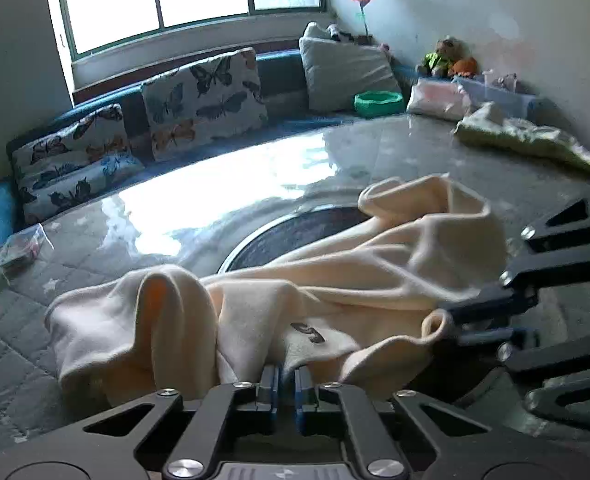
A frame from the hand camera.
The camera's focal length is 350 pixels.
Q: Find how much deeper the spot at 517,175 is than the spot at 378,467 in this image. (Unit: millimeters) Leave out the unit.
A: 346
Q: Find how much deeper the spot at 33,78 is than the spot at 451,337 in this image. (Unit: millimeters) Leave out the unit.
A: 1085
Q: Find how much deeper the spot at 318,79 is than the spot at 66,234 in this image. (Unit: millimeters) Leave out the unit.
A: 1410
